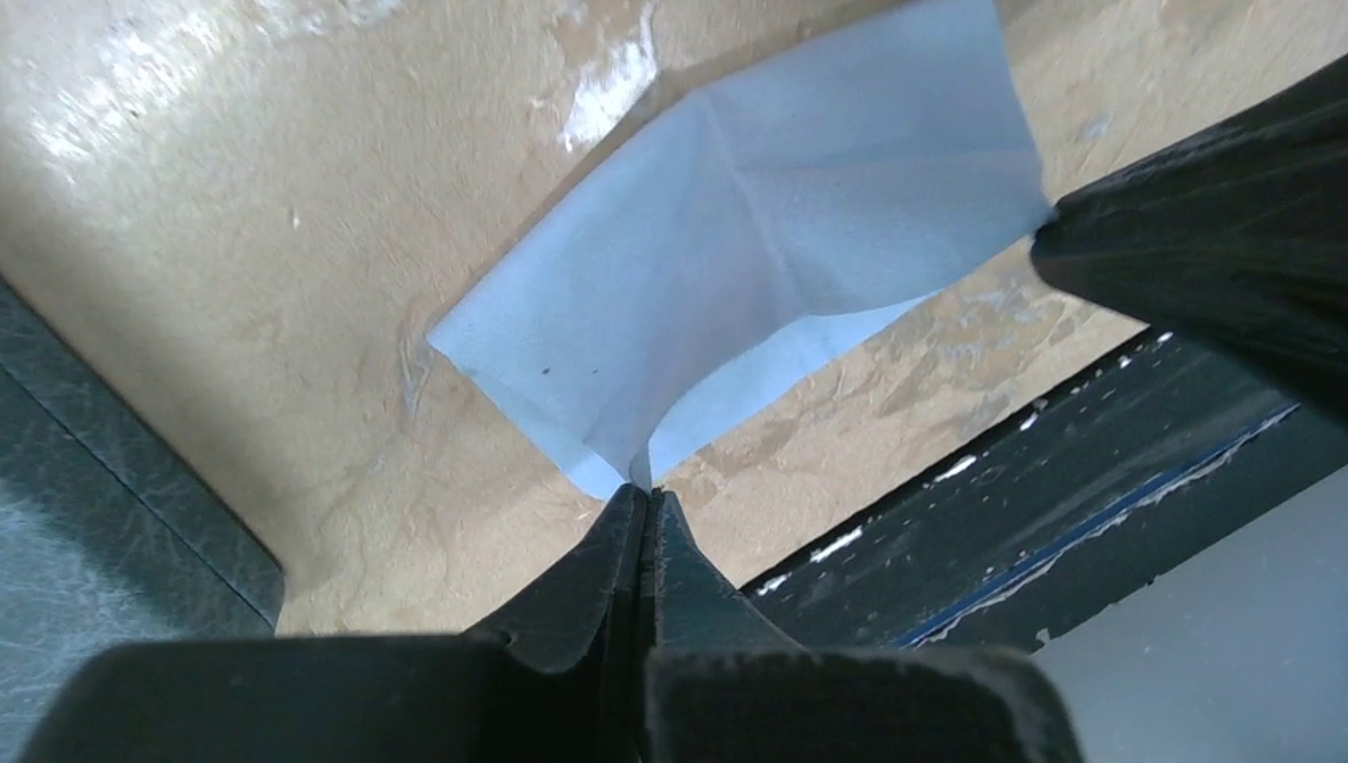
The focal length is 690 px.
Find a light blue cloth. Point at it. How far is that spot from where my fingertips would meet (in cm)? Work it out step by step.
Where the fingertips would meet: pixel (647, 500), depth ≈ 14.8 cm
Light blue cloth: pixel (825, 186), depth ≈ 13.1 cm
Forward = object depth - fingertip depth = 13.1 - 14.8 = -1.7 cm
Right of the fingertips ≈ 3.5 cm
Down from the fingertips ≈ -6.3 cm
Total distance = sqrt(forward^2 + right^2 + down^2) = sqrt((-1.7)^2 + 3.5^2 + (-6.3)^2) = 7.4 cm
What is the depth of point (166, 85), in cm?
11.3
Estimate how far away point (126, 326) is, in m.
0.13
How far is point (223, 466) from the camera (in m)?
0.15
